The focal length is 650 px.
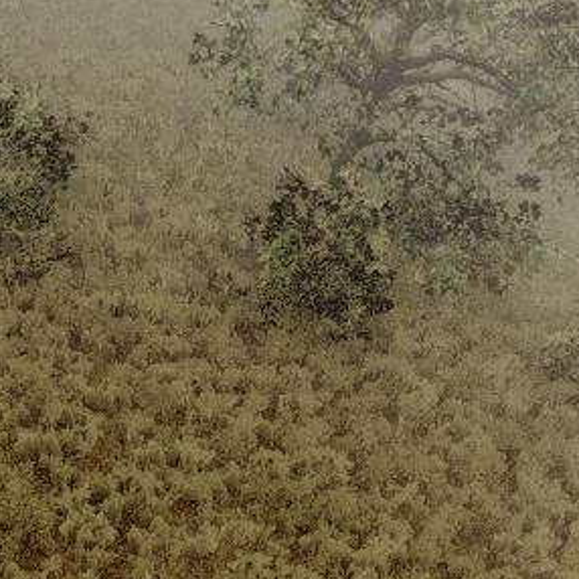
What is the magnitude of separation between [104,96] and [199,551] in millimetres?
12162

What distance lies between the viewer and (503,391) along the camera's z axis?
11422 mm

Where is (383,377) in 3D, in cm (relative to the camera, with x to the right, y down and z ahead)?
(163, 158, 1111)

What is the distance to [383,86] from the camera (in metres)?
13.6

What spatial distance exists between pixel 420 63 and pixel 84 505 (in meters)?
10.1

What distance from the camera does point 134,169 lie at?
13.7 metres

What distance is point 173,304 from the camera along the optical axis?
10.3 m

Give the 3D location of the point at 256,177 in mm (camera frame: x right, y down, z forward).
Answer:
(-770, -2439, 15388)

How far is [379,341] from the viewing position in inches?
460

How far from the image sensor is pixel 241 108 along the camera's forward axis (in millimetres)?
18406

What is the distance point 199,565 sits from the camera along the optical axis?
7175 millimetres

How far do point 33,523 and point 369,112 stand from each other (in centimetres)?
1027

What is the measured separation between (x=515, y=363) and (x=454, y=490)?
3759 millimetres

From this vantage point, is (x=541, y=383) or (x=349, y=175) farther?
(x=541, y=383)

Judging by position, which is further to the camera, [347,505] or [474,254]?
[474,254]

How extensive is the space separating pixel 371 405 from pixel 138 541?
4122mm

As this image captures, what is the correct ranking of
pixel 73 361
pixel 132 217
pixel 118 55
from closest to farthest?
1. pixel 73 361
2. pixel 132 217
3. pixel 118 55

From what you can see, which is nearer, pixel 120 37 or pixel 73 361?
pixel 73 361

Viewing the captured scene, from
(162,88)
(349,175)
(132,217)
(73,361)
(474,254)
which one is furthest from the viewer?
(162,88)

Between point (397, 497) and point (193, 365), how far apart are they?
3.53 metres

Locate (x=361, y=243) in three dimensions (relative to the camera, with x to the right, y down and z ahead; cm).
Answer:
(108, -61, 998)

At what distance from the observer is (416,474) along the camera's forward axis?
9.32 m

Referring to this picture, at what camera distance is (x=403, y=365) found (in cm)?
1052
